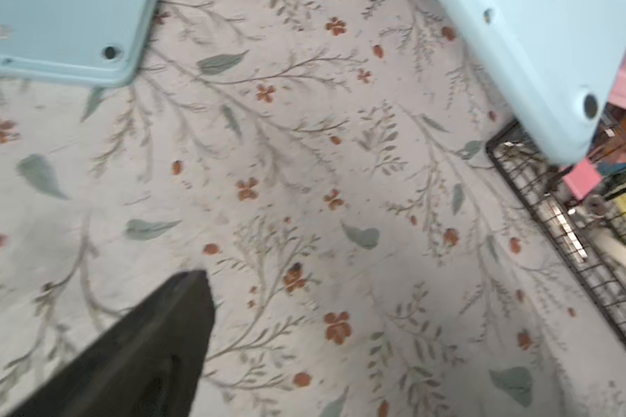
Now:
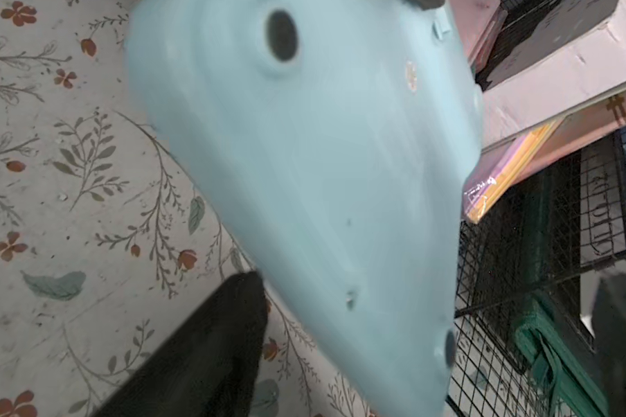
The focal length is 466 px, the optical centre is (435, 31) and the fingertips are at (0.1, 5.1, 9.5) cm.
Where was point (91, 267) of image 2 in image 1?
[383, 226]
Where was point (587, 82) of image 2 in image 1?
out of view
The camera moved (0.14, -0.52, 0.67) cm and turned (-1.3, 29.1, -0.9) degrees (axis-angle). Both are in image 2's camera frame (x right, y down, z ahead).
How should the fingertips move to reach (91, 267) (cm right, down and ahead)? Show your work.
Same point in image 1: (383, 226)
Lens distortion: small
Corrected for the turn = (383, 226) rotated by (1.3, -29.1, 0.9) degrees = (101, 252)
Shift in y = 252 - 267 = -15 px
Pixels from centre = 252 - 31 = 221 px
Depth = (focal length * move down - pixels from centre * move ahead) / shift = (466 * (-0.52) - 221 * 0.67) / (-15) = (-242.32 - 148.07) / (-15) = -390.39 / (-15) = 26.0 cm
Right of the camera: about -19.2 cm
Down from the camera: about 12.3 cm
From the fingertips = (right, down, depth) - fingertips = (-19.2, 12.3, 26.0) - (0.1, 5.1, 9.5) = (-19.3, 7.2, 16.5) cm
Between the fingers? no
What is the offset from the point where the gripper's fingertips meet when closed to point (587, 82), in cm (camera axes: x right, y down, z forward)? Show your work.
Same point in image 1: out of view, so can't triangulate
Depth by eye: about 31.1 cm
Right of the camera: about 10.2 cm
Down from the camera: about 3.2 cm
From the fingertips = (right, down, depth) - fingertips = (10.2, 3.2, 31.1) - (0.1, 5.1, 9.5) = (10.1, -1.9, 21.6) cm
Between the fingers? no
